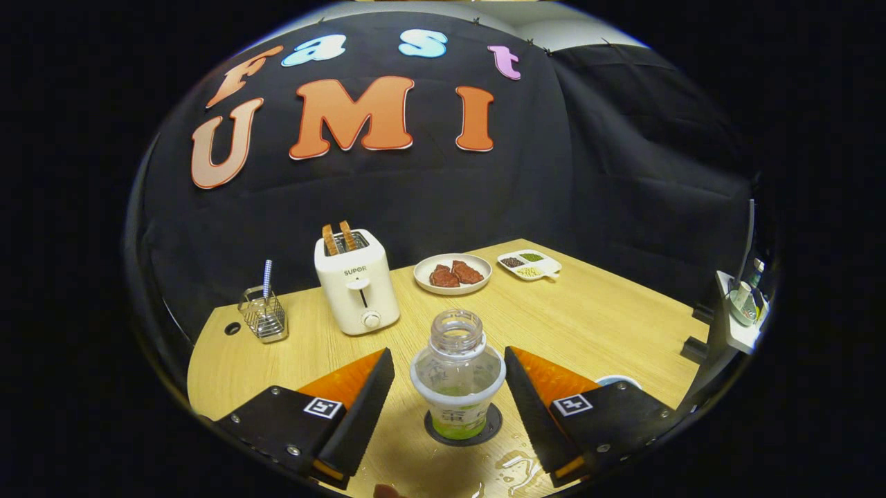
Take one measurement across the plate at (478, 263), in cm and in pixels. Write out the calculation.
True size ≈ 18.3 cm
Edges: (414, 274), (491, 274)
Apparent size = 491 - 414 = 77 px
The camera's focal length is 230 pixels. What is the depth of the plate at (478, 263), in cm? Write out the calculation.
Depth = focal length * true size / apparent size = 230 * 18.3 / 77 = 54.7 cm
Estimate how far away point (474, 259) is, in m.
0.600
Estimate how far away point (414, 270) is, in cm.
52.1
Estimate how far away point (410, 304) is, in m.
0.423
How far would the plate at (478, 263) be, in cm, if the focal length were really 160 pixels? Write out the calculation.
Depth = focal length * true size / apparent size = 160 * 18.3 / 77 = 38.0 cm
